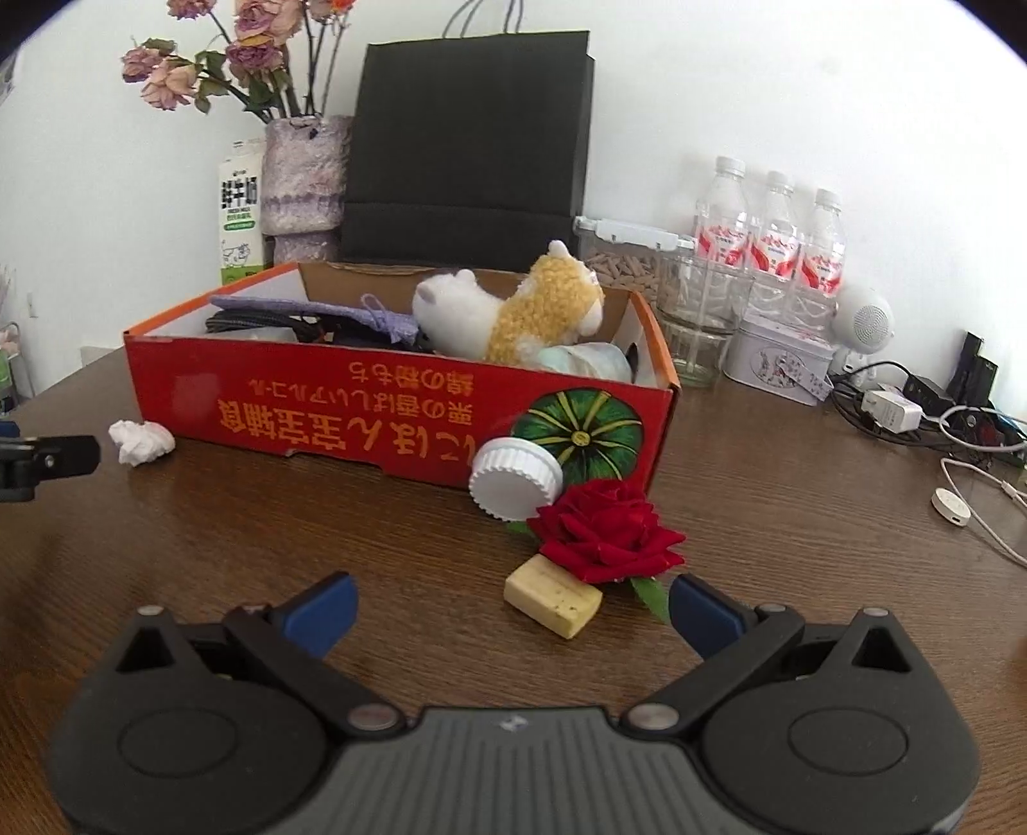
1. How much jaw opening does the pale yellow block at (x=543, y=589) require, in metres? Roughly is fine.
About 0.02 metres, judging by the image.
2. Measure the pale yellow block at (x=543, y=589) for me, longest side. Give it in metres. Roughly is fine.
Around 0.03 metres long.
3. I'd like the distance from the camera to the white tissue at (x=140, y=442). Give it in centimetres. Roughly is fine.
I'd estimate 21 centimetres.
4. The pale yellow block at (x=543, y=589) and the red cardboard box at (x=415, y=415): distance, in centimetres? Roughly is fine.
roughly 10 centimetres
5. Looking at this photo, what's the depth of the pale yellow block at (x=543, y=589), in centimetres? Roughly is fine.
Its depth is about 17 centimetres.
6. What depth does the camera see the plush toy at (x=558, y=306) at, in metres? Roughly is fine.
Around 0.29 metres.
